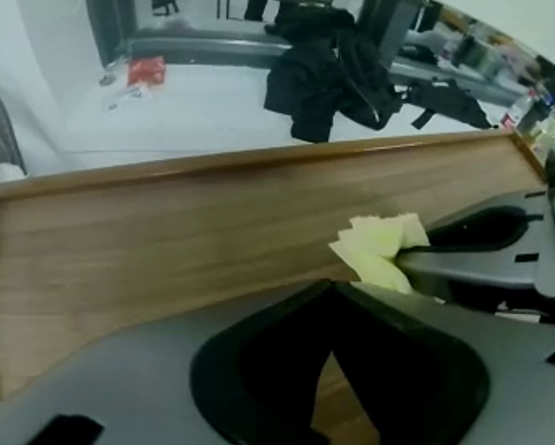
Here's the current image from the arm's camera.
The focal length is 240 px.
What depth does the camera see the cloth located at x=377, y=246 at?
(A) 9 inches
(B) 6 inches
(C) 13 inches
(B) 6 inches

What depth does the camera see pixel x=230, y=319 at?
(A) 30 inches
(B) 14 inches
(C) 3 inches
(D) 7 inches
(C) 3 inches

What depth does the camera see pixel x=141, y=67 at?
(A) 6 inches
(B) 12 inches
(C) 24 inches
(D) 3 inches
(C) 24 inches

What depth does the camera see pixel x=466, y=169 at?
(A) 9 inches
(B) 15 inches
(A) 9 inches

What depth does the camera see pixel x=173, y=188 at?
(A) 17 inches
(B) 11 inches
(C) 7 inches
(C) 7 inches

What depth does the camera see pixel x=259, y=188 at?
(A) 7 inches
(B) 3 inches
(C) 2 inches
(D) 4 inches
(A) 7 inches

